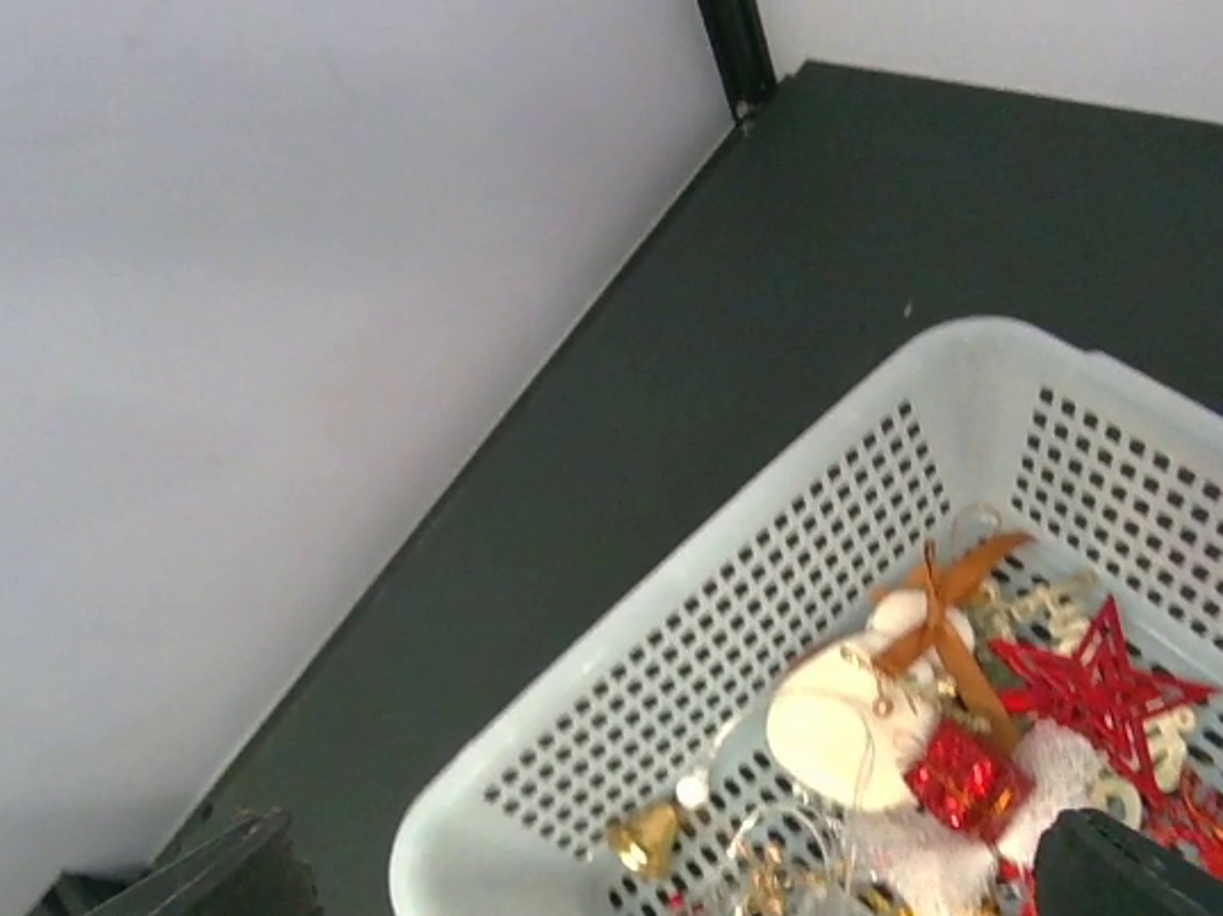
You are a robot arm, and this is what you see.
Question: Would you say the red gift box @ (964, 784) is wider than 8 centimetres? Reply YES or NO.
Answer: NO

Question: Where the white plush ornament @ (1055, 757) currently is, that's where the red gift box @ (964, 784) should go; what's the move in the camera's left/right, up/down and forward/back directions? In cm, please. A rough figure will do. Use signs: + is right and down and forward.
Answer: (4, -1, 1)

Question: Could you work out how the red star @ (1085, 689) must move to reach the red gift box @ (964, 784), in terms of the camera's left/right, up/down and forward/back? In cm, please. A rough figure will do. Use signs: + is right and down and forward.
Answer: (-6, 3, -3)

